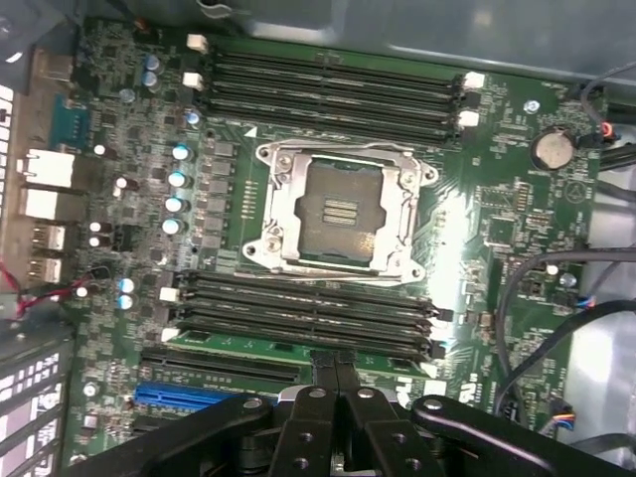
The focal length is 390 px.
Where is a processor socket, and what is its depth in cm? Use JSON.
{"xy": [341, 203], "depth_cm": 21.9}
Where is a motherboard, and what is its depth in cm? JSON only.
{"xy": [288, 201], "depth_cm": 21.5}
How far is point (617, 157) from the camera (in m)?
0.23
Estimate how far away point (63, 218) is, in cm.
20.4
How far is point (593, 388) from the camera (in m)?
0.23
